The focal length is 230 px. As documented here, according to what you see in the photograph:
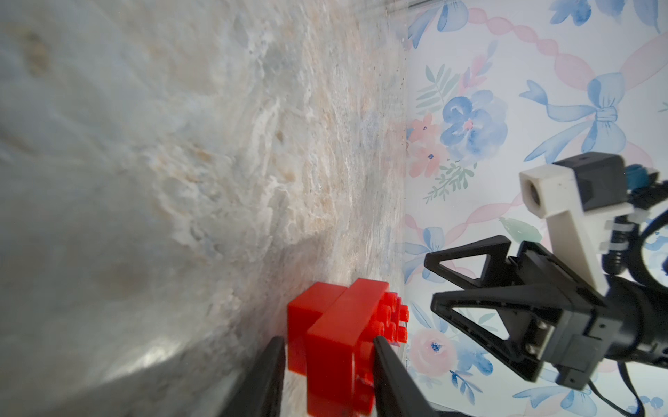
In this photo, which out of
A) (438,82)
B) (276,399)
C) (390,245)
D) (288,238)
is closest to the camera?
(276,399)

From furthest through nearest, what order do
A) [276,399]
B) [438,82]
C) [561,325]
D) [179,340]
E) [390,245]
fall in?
[438,82]
[390,245]
[561,325]
[276,399]
[179,340]

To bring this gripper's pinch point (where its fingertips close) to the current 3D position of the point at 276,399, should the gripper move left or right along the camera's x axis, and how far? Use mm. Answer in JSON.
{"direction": "left", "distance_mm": 19}

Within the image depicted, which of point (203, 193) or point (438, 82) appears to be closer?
point (203, 193)

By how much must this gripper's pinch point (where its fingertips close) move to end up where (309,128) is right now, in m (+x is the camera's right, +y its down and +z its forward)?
(-0.011, -0.092, 0.030)

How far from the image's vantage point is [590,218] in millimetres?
160

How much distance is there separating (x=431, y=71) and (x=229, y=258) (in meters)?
0.626

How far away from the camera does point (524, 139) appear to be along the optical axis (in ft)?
1.625

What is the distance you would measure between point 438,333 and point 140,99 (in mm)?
719

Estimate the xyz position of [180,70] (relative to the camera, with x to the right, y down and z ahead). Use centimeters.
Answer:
(-3.9, -3.5, 6.1)

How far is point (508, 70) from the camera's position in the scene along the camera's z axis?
0.493 meters

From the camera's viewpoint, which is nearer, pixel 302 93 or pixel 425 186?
pixel 302 93

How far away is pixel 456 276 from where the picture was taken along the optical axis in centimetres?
24.4

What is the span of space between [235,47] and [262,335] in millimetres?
99

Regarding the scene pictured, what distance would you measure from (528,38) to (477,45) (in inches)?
3.52

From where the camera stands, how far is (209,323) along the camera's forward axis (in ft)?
0.232

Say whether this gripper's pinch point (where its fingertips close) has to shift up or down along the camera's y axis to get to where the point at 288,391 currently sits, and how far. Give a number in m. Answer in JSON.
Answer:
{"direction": "down", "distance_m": 0.030}

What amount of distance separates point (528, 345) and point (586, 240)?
0.266ft

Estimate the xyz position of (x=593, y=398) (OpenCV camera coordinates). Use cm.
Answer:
(57.6, 38.0, 50.7)

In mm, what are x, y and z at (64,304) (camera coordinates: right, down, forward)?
(-49, 16, 43)

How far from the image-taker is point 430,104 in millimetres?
551

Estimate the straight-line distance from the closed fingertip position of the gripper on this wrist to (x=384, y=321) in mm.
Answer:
32

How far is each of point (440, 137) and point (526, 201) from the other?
400 millimetres

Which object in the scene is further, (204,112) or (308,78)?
(308,78)

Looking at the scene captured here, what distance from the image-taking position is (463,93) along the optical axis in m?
0.525

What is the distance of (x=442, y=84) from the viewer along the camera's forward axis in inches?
21.19

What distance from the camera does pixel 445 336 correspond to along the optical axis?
1.976ft
